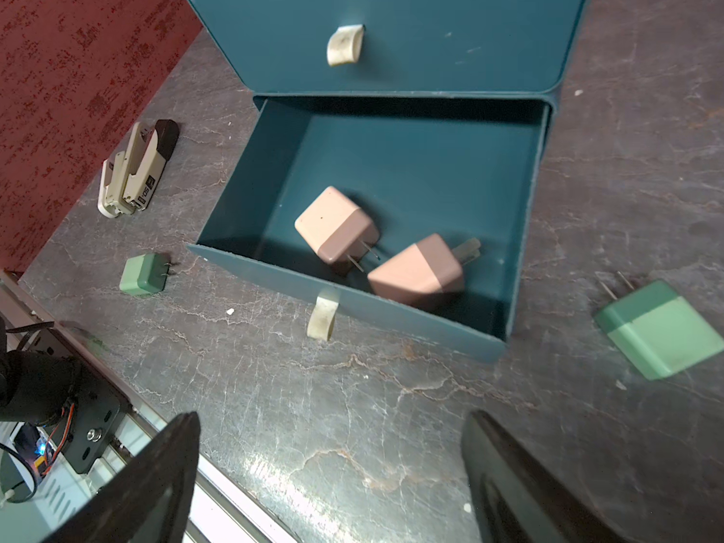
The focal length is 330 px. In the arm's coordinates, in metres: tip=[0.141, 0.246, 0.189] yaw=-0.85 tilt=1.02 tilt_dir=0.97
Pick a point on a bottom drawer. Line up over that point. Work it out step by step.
Bottom drawer: pixel (435, 163)
Spot straight below the gripper: (416, 438)
Offset right in the picture ≈ 0.045 m
Offset up in the picture ≈ 0.164 m
Picture right, in the arm's axes = (cos(yaw), sin(yaw)) = (cos(-0.85), sin(-0.85)) = (0.660, -0.751)
Picture up, in the arm's axes = (-sin(yaw), cos(yaw)) = (0.751, 0.660)
Move = offset right × picture right + offset up × picture up = 0.045 × (0.660, -0.751) + 0.164 × (0.751, 0.660) = (0.153, 0.074) m
Target = tip + move = (0.141, 0.246) + (0.153, 0.074) = (0.294, 0.320) m
Distance to move = √(0.153² + 0.074²) = 0.170 m
Lined up already (within 0.02 m)? 0.170 ≥ 0.02, so no
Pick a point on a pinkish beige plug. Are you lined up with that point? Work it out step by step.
Pinkish beige plug: pixel (336, 227)
Spot straight below the gripper: (416, 438)
Offset right in the picture ≈ -0.023 m
Offset up in the picture ≈ 0.113 m
Picture right, in the arm's axes = (cos(yaw), sin(yaw)) = (cos(-0.85), sin(-0.85)) = (0.660, -0.751)
Picture up, in the arm's axes = (-sin(yaw), cos(yaw)) = (0.751, 0.660)
Move = offset right × picture right + offset up × picture up = -0.023 × (0.660, -0.751) + 0.113 × (0.751, 0.660) = (0.070, 0.092) m
Target = tip + move = (0.141, 0.246) + (0.070, 0.092) = (0.211, 0.338) m
Distance to move = √(0.070² + 0.092²) = 0.116 m
Lined up (within 0.02 m)? 0.116 ≥ 0.02, so no
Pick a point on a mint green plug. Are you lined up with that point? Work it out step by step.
Mint green plug: pixel (146, 268)
Spot straight below the gripper: (416, 438)
Offset right in the picture ≈ -0.287 m
Offset up in the picture ≈ 0.161 m
Picture right, in the arm's axes = (cos(yaw), sin(yaw)) = (cos(-0.85), sin(-0.85)) = (0.660, -0.751)
Picture up, in the arm's axes = (-sin(yaw), cos(yaw)) = (0.751, 0.660)
Move = offset right × picture right + offset up × picture up = -0.287 × (0.660, -0.751) + 0.161 × (0.751, 0.660) = (-0.069, 0.322) m
Target = tip + move = (0.141, 0.246) + (-0.069, 0.322) = (0.072, 0.568) m
Distance to move = √((-0.069)² + 0.322²) = 0.329 m
Lined up (within 0.02 m)? 0.329 ≥ 0.02, so no
